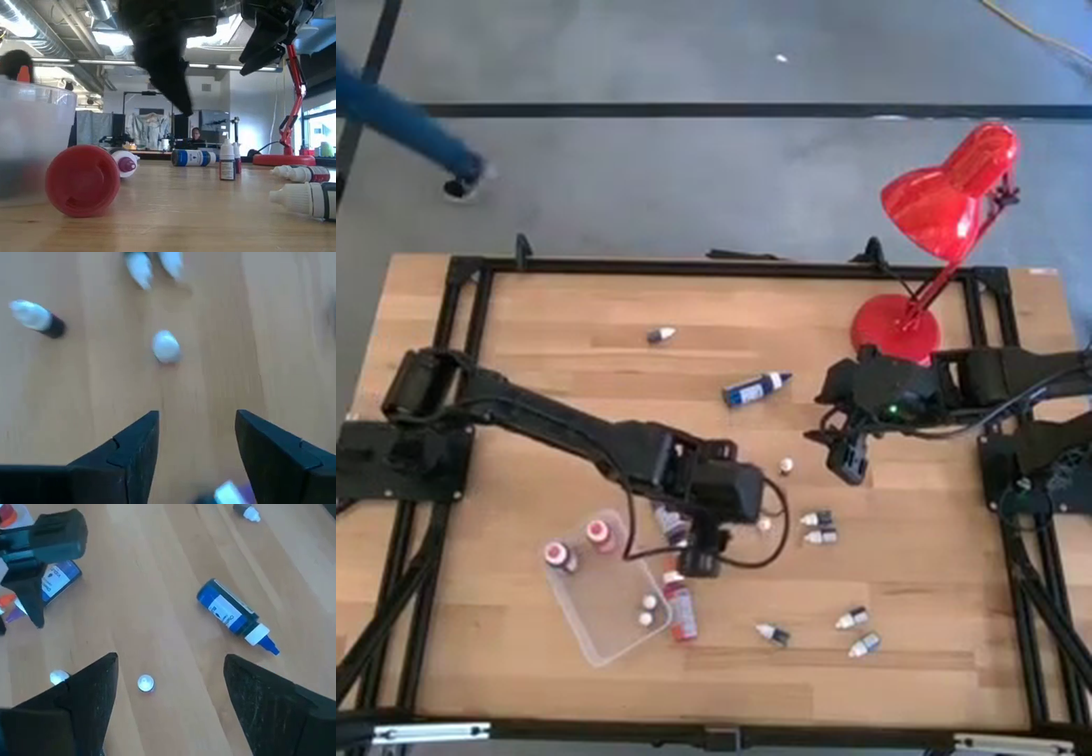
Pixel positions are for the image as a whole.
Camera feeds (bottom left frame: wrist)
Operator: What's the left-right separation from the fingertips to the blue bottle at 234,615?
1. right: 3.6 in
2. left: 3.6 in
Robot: 1.
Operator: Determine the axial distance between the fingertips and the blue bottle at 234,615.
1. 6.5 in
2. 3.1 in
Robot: 1.
